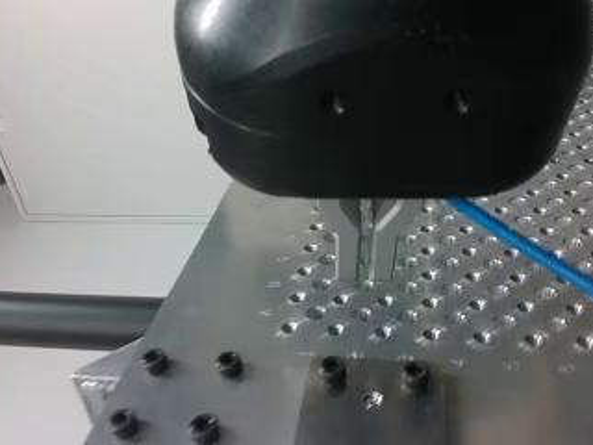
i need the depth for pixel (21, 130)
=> 1.53 meters
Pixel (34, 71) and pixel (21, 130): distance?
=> 0.19 meters
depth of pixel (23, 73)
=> 1.44 meters
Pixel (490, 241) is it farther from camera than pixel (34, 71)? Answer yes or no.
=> no
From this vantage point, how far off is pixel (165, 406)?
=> 0.21 meters
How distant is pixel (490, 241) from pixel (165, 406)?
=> 0.17 meters
